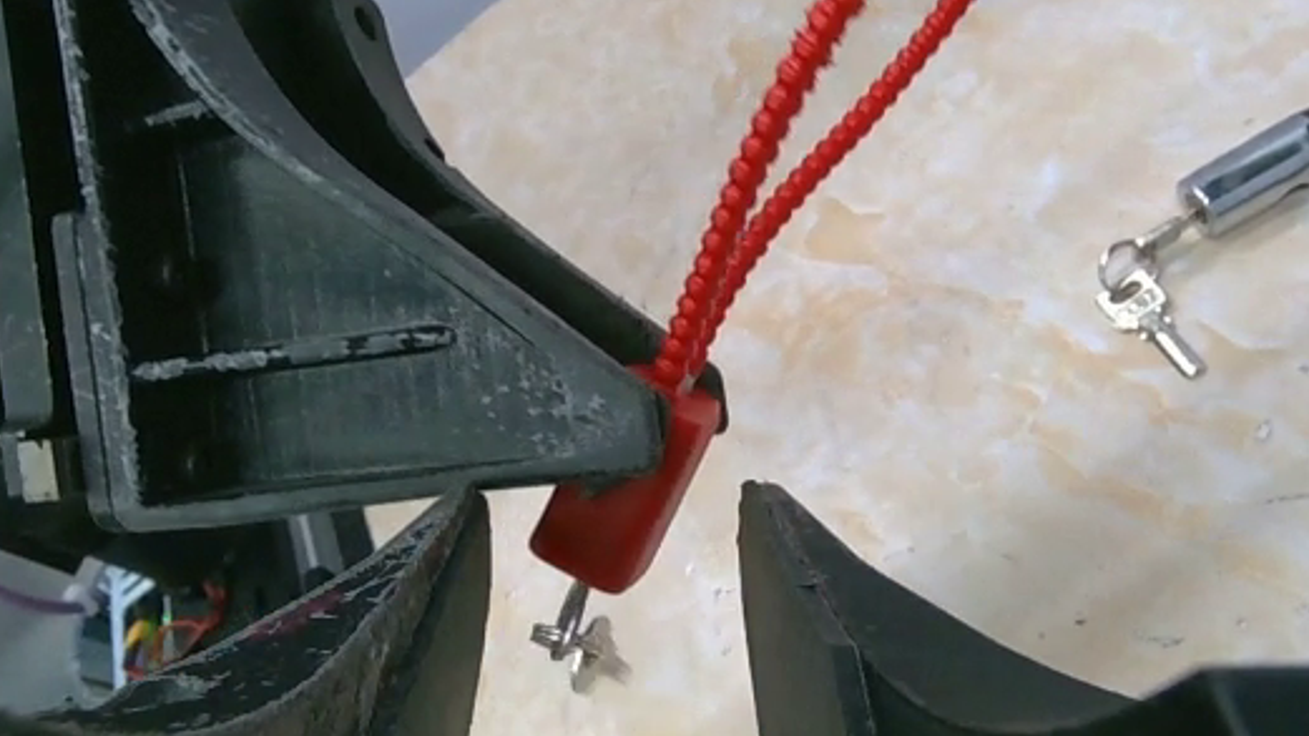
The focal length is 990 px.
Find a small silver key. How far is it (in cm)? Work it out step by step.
Position in the image: (1134, 307)
Opposite edges: (1120, 282), (1189, 379)
Size in pixels = √((1189 - 1120)² + (379 - 282)²) = 119 px
True size ≈ 3.9 cm
Distance from the camera = focal length · true size / size in pixels = 990 · 3.9 / 119 = 32.4 cm
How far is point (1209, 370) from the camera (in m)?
0.299
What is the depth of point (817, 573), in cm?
10.4
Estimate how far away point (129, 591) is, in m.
0.506
